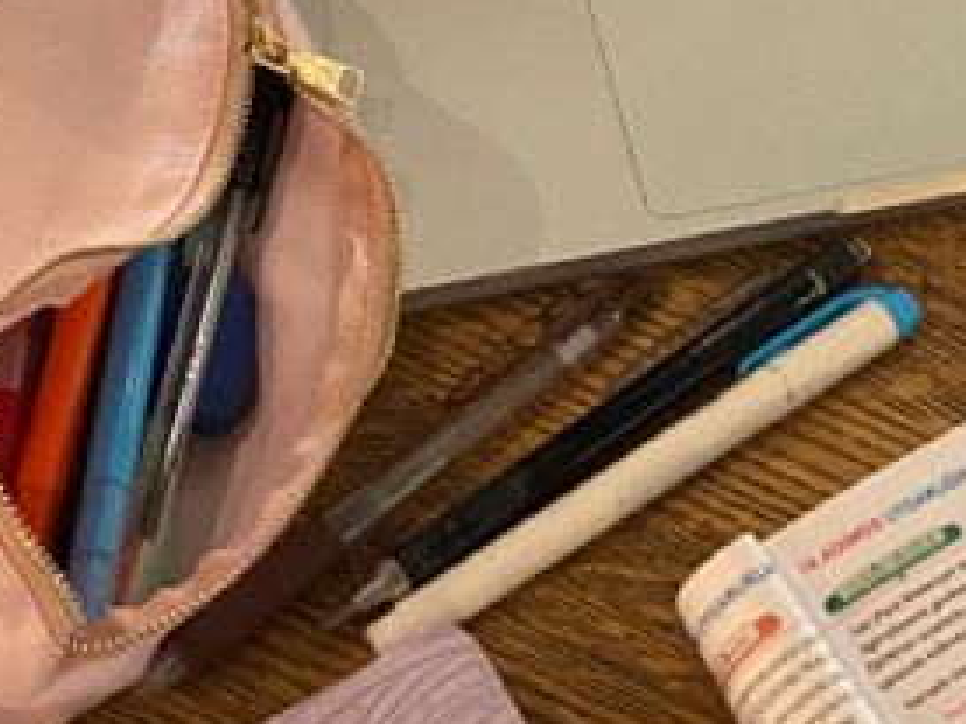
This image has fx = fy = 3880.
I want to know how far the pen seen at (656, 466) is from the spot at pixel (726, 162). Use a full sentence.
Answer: In the real scene, the pen seen at (656, 466) and the spot at pixel (726, 162) are separated by 75 millimetres, point to point.
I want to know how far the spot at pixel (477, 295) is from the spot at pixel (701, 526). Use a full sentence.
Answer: In the real scene, the spot at pixel (477, 295) and the spot at pixel (701, 526) are separated by 72 millimetres, point to point.
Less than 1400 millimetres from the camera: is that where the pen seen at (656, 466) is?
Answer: Yes
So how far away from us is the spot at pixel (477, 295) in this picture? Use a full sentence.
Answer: Relative to the camera, the spot at pixel (477, 295) sits at a depth of 853 millimetres.
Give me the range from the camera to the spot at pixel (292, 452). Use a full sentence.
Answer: The distance between the lens and the spot at pixel (292, 452) is 808 millimetres.
